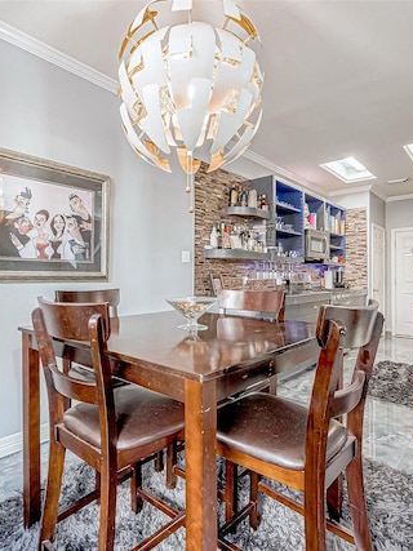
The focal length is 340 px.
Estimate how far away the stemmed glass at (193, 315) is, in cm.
152.6
